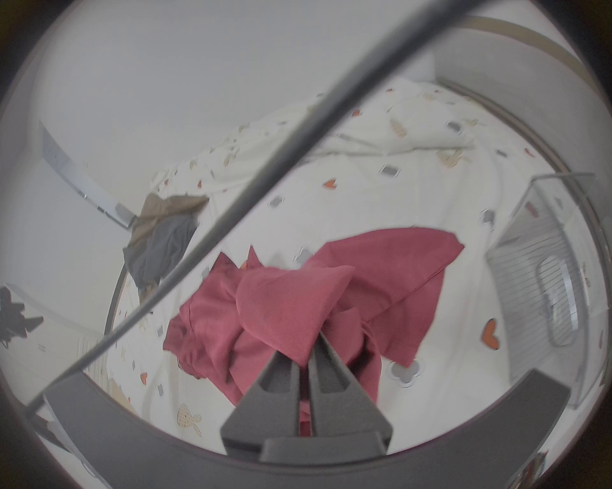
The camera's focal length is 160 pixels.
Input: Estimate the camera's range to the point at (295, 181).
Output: approximately 0.428m
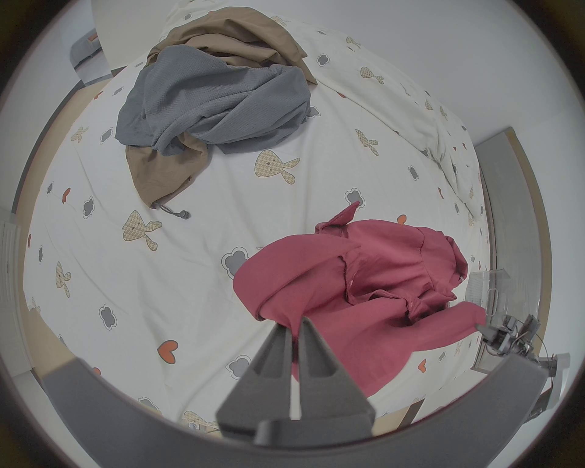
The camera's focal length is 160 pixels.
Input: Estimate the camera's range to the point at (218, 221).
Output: approximately 0.230m
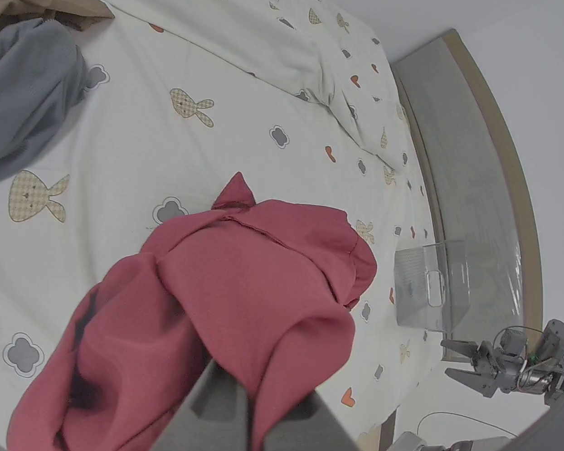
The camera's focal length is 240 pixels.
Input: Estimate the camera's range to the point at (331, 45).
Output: approximately 0.570m
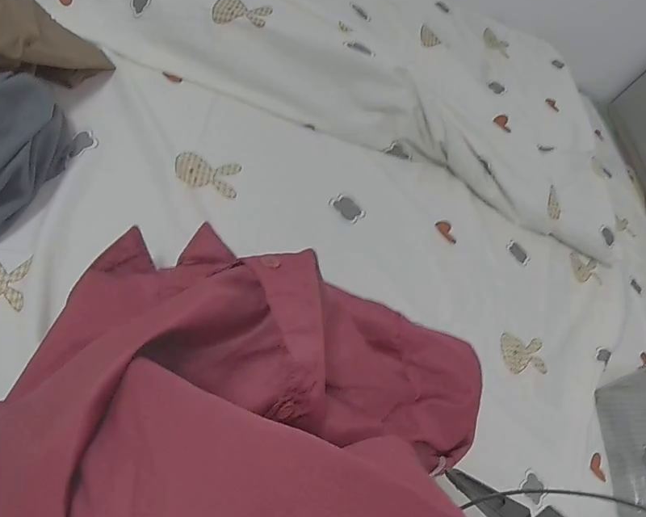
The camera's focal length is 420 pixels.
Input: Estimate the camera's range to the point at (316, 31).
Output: approximately 0.603m
